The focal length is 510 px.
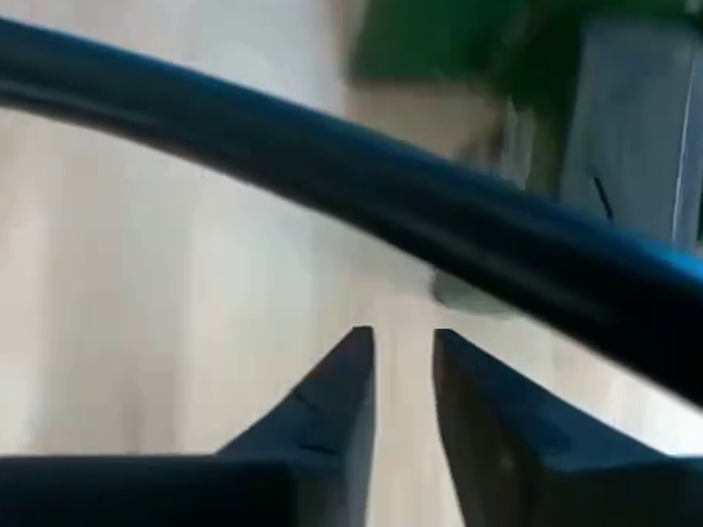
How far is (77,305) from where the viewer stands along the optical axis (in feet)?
0.656

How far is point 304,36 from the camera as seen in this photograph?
18.0cm

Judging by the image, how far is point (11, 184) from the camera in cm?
20.3

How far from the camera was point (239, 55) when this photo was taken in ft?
0.581

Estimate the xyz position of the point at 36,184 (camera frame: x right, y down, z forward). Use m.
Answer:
(-0.126, -0.032, 0.204)

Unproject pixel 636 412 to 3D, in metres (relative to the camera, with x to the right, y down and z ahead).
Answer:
(0.101, 0.053, 0.179)

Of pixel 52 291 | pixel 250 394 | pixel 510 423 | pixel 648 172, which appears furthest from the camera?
pixel 52 291

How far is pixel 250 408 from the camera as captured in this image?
0.535ft

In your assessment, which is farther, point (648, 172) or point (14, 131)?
point (14, 131)

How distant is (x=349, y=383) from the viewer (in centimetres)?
7.8

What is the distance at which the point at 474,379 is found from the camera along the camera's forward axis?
79 mm

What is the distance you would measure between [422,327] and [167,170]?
12.3 cm

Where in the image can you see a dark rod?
(365, 181)

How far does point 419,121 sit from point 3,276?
16.9 centimetres

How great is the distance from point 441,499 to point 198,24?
0.697 ft

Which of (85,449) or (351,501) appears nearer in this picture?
(351,501)

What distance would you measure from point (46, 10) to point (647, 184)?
23.7 cm

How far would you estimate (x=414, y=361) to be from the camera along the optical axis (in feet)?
0.559
